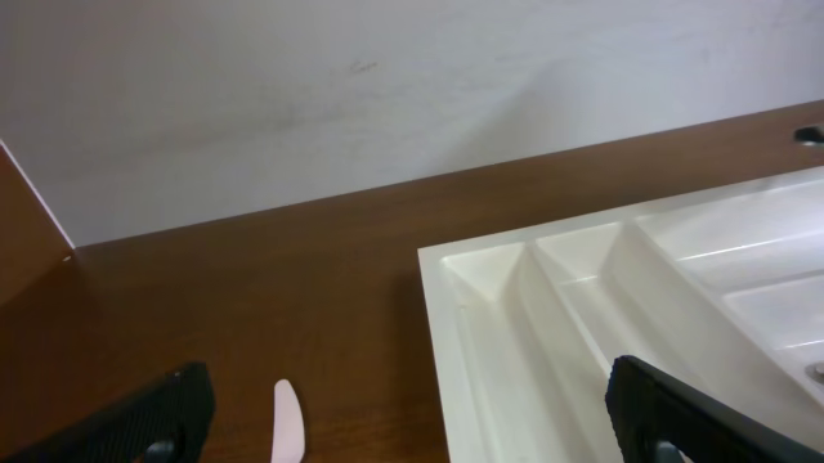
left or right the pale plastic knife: left
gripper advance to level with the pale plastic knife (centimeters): 12.0
